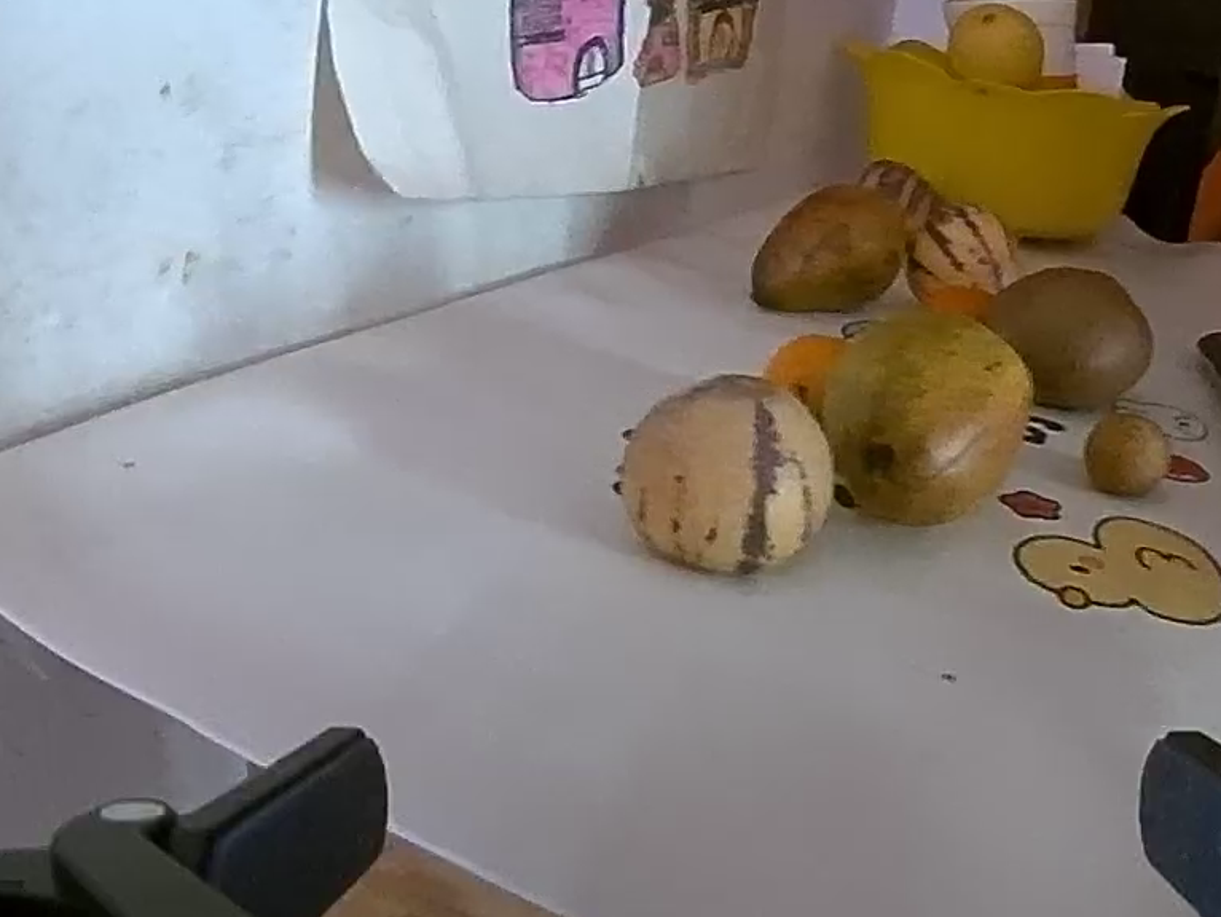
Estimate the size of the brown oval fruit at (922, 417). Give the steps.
True span ≈ 5.5 cm
Opposite edges: (896, 522), (948, 316)
Span in the image = √((948 − 896)² + (522 − 316)²) = 212 px
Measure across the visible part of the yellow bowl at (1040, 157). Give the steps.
True span ≈ 16.7 cm
Opposite edges: (869, 112), (1131, 181)
Span in the image = √((1131 − 869)² + (181 − 112)²) = 271 px
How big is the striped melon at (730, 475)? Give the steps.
True span ≈ 4.8 cm
Opposite edges: (628, 517), (825, 438)
Span in the image = √((825 − 628)² + (517 − 438)²) = 212 px
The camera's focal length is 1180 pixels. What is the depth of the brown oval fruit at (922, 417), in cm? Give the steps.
Distance from the camera = focal length × true span / span in the image = 1180 × 5.5 / 212 = 30.6 cm
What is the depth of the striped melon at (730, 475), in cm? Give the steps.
Distance from the camera = focal length × true span / span in the image = 1180 × 4.8 / 212 = 26.7 cm
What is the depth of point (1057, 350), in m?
0.409
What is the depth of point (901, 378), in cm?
28.9
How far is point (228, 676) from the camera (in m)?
0.203
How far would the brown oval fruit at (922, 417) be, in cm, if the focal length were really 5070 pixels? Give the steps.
Distance from the camera = focal length × true span / span in the image = 5070 × 5.5 / 212 = 131.5 cm
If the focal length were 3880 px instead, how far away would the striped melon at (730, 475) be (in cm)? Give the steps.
Distance from the camera = focal length × true span / span in the image = 3880 × 4.8 / 212 = 87.8 cm
